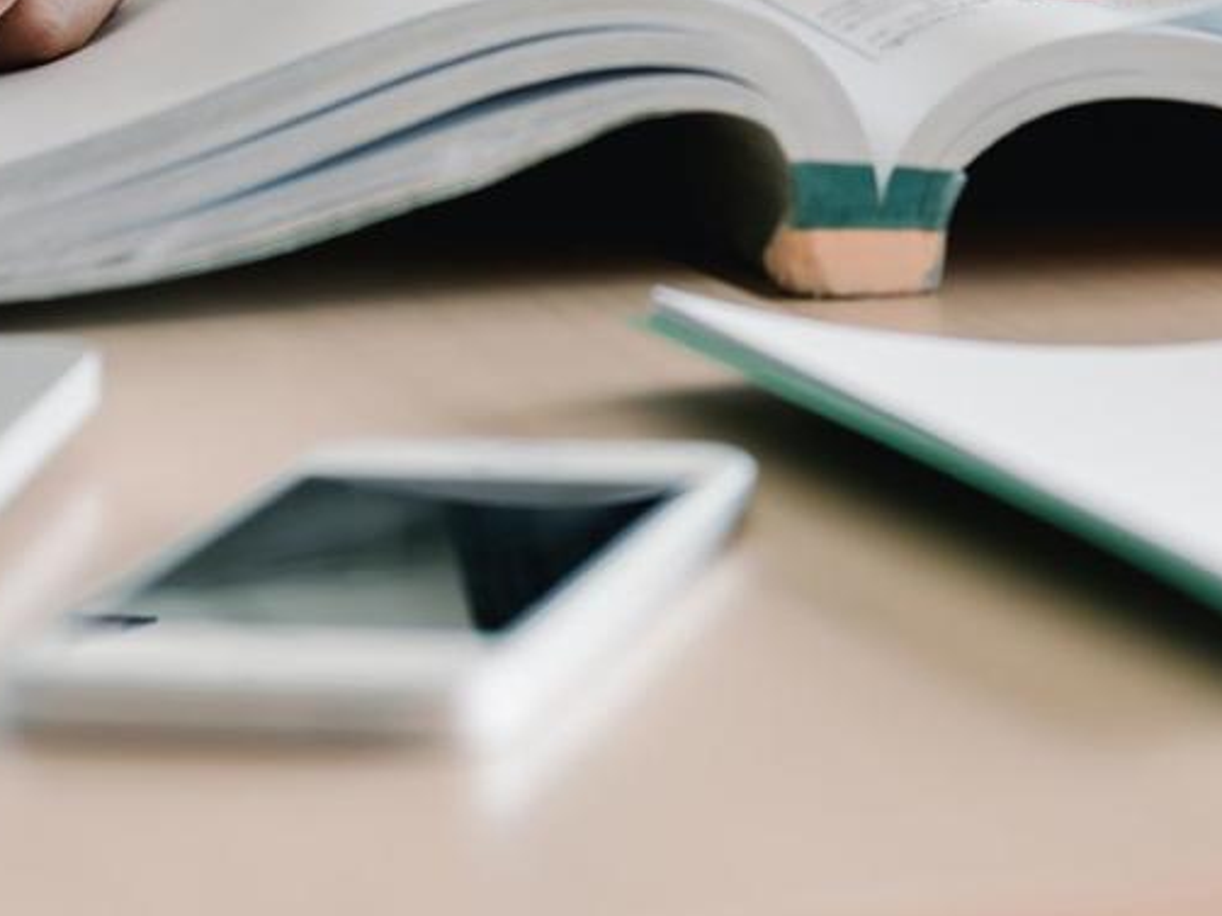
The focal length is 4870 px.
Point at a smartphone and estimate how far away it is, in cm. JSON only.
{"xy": [392, 591], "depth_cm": 71.2}
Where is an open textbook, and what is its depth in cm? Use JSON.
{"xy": [620, 37], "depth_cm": 91.7}
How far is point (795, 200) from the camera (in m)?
0.924
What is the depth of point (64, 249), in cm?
89.7
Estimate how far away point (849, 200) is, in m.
0.925
